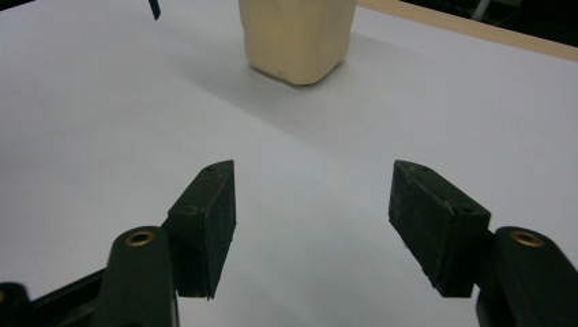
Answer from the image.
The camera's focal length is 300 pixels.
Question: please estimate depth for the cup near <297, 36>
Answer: Maybe 8.9 in.

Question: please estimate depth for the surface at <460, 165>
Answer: Maybe 8.4 in.

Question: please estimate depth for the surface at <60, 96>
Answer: Maybe 10.6 in.

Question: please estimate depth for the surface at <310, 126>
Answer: Maybe 9.4 in.

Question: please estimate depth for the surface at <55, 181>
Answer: Maybe 8.1 in.

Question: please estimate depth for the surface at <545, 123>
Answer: Maybe 9.4 in.

